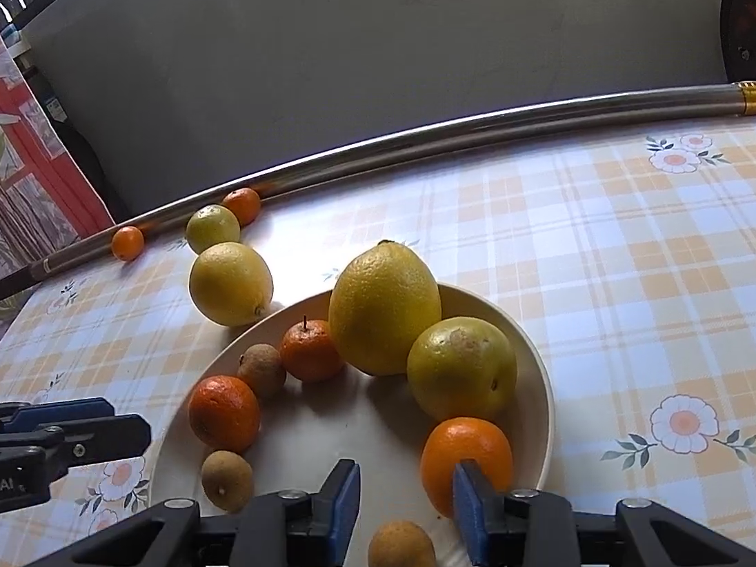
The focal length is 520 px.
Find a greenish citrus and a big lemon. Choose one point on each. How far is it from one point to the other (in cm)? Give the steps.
Greenish citrus: at (461, 367), depth ≈ 20.1 cm
Big lemon: at (382, 306), depth ≈ 23.0 cm
Offset in the image plane ≈ 4.1 cm
Depth offset = 23.0 - 20.1 = 2.9 cm
Straight-line distance = √(offset in the image plane² + depth offset²) = √(4.1² + 2.9²) = 5.0 cm
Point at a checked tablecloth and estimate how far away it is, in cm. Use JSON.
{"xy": [714, 302], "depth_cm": 23.2}
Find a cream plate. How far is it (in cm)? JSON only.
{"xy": [533, 372], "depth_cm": 21.0}
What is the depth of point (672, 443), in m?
0.19
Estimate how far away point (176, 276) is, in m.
0.43
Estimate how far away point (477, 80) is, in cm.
128.2
